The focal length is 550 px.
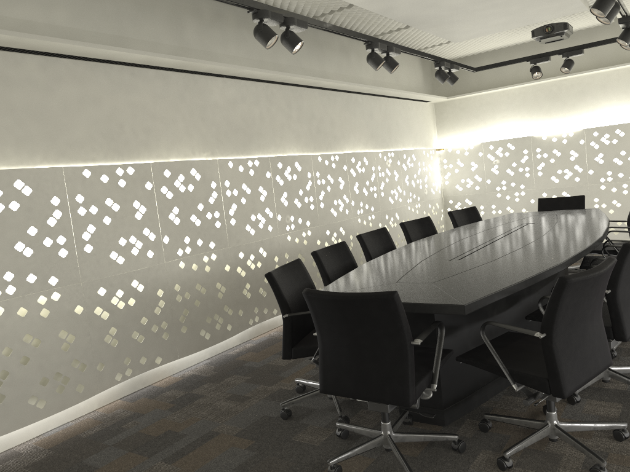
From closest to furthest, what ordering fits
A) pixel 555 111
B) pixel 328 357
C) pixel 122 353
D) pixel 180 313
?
pixel 328 357, pixel 122 353, pixel 180 313, pixel 555 111

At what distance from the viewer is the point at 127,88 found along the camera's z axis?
3.43 m

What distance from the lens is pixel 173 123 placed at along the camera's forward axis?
3.73 m

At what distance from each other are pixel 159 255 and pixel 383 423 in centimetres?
191

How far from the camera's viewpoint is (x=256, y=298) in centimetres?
427

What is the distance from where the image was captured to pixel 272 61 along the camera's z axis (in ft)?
15.2

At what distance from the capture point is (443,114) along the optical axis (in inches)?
290

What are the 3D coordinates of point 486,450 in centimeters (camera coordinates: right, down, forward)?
(71, 88, 225)

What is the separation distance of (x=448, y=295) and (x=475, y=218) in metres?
3.16

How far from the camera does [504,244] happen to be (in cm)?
333

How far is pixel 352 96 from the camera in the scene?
568 cm

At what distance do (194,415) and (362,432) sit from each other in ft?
3.39

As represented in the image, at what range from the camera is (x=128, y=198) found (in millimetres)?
3349

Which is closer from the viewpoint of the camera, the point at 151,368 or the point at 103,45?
the point at 103,45

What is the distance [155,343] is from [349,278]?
1436 mm

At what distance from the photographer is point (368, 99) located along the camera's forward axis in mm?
5949

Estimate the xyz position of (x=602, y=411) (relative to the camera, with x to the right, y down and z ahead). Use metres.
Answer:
(1.30, 0.79, 2.46)

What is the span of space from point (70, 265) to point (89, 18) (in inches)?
57.9

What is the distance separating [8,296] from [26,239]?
0.30 m

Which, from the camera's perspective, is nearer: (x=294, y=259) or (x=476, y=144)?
(x=294, y=259)

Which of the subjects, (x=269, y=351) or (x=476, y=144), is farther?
(x=476, y=144)

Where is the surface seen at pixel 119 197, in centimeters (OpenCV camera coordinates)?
(-118, -23, 330)

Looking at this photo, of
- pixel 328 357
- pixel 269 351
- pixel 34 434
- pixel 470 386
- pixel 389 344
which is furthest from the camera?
pixel 269 351
